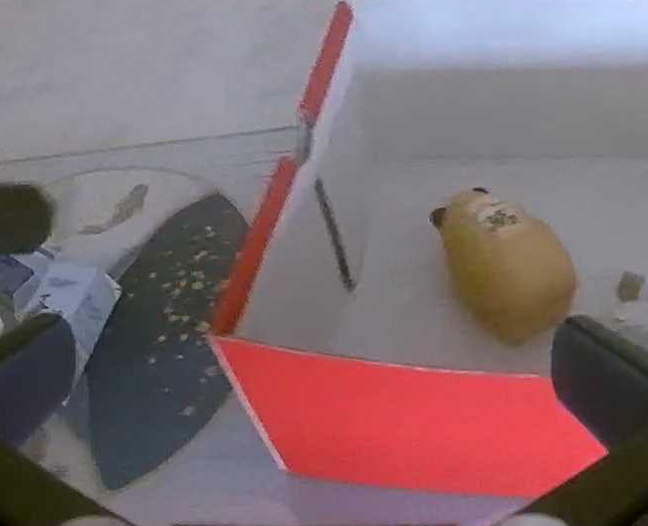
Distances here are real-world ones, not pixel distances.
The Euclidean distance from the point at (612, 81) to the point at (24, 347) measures 33.4 centimetres.
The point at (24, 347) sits 10.9 centimetres from the camera.
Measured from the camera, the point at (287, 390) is 24.8 centimetres away.
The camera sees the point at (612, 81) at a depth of 35.7 centimetres.
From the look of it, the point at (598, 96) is 36.7 centimetres from the camera.
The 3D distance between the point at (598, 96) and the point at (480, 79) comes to 6.5 centimetres.
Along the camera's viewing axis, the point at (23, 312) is 40.0 centimetres out.
